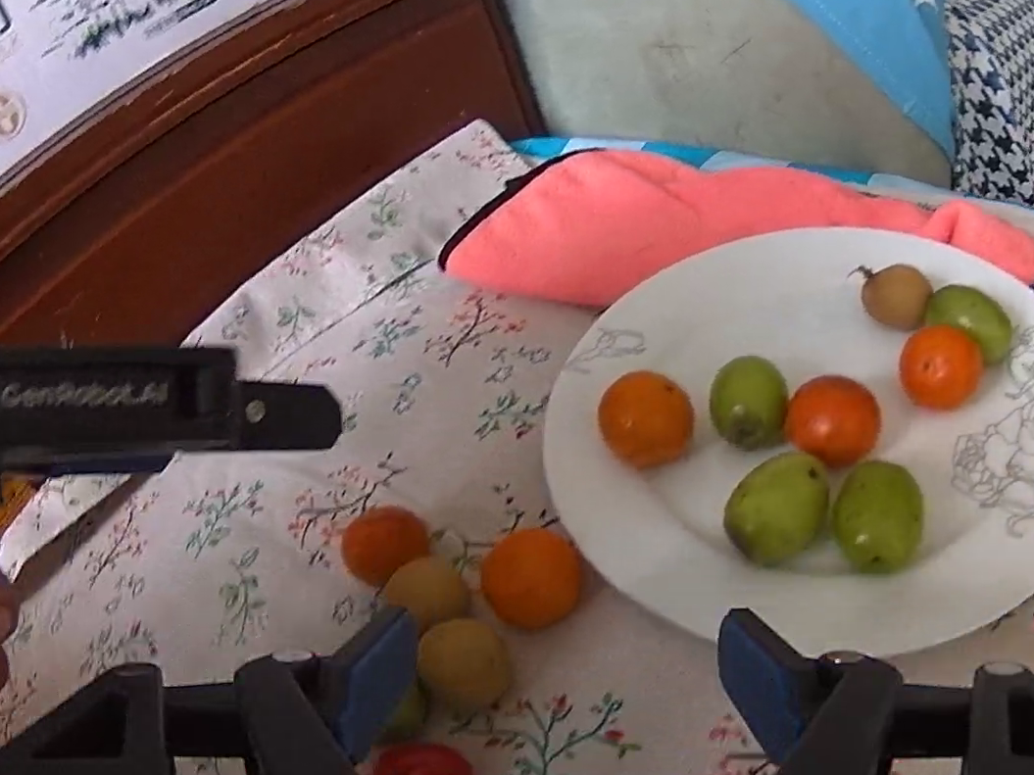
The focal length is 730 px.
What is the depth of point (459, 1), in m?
0.44
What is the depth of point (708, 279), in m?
0.31
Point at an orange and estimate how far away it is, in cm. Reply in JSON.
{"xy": [531, 578], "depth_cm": 21.8}
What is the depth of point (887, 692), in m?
0.08
